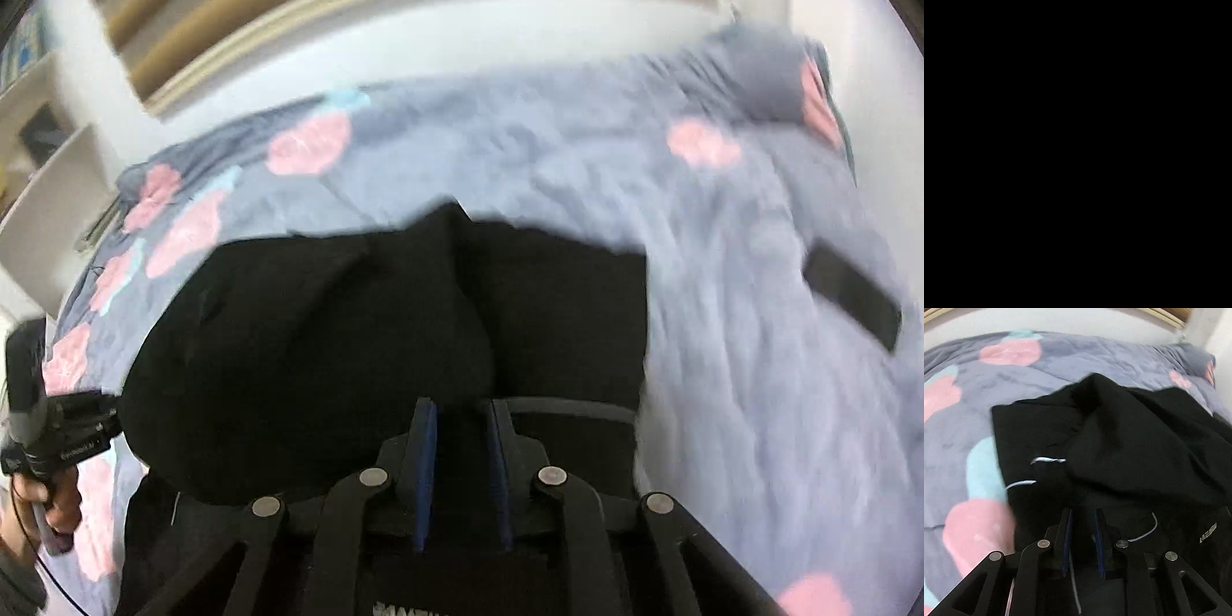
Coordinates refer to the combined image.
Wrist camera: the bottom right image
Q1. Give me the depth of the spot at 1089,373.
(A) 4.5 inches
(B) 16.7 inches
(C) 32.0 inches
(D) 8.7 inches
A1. (B)

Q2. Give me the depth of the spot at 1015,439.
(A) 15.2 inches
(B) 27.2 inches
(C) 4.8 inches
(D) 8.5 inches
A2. (D)

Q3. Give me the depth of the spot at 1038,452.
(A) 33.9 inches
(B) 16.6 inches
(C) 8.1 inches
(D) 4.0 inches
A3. (C)

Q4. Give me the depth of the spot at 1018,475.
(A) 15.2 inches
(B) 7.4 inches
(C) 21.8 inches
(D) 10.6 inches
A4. (B)

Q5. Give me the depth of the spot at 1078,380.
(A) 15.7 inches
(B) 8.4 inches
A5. (A)

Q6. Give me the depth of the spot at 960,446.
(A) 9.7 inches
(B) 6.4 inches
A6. (A)

